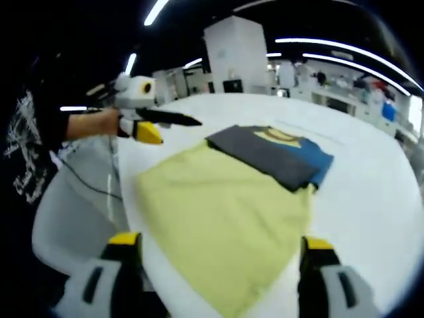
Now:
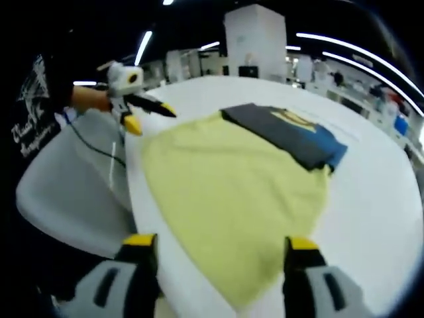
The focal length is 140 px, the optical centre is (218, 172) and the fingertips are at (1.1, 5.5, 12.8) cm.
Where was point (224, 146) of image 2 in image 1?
[211, 178]
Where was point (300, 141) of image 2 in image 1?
[284, 161]
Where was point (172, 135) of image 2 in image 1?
[162, 170]
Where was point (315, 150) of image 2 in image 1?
[299, 168]
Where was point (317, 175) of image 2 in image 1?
[301, 195]
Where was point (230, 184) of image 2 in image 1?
[219, 217]
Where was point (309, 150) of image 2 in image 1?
[293, 169]
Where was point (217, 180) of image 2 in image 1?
[206, 214]
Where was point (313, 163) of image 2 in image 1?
[297, 184]
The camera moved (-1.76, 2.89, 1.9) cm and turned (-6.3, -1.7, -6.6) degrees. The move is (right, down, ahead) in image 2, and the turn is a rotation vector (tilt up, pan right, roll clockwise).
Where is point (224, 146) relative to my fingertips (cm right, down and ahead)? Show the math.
Same point in image 1: (211, 178)
Lens distortion: small
With the camera's turn undone = (211, 178) rotated by (6.3, 1.7, 6.6) degrees = (215, 162)
Parallax in y = 162 - 146 = 16 px
Pixels from centre = 162 - 172 = -10 px
Depth = (focal length · move down - pixels from centre · move ahead) / parallax = (140 · 2.89 - (-10) · 1.9) / 16 = (404.6 - (-19)) / 16 = 423.6 / 16 = 26.5 cm
Right of the camera = (x - centre x) · depth / focal length = (224 - 218) · 26.5 / 140 = 1.1 cm
Down from the camera = (y - centre y) · depth / focal length = (146 - 172) · 26.5 / 140 = -4.9 cm
From the fingertips = (right, down, depth) - fingertips = (1.1, -4.9, 26.5) - (1.1, 5.5, 12.8) = (0.0, -10.4, 13.7) cm
Between the fingers? no
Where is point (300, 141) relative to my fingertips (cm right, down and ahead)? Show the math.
Same point in image 1: (284, 161)
Lens distortion: too large to triangulate
Depth ≈ 25.1 cm
Right of the camera ≈ 17.1 cm
Down from the camera ≈ -6.5 cm
From the fingertips = (right, down, depth) - fingertips = (17.1, -6.5, 25.1) - (1.1, 5.5, 12.8) = (16.0, -12.0, 12.3) cm
Between the fingers? no
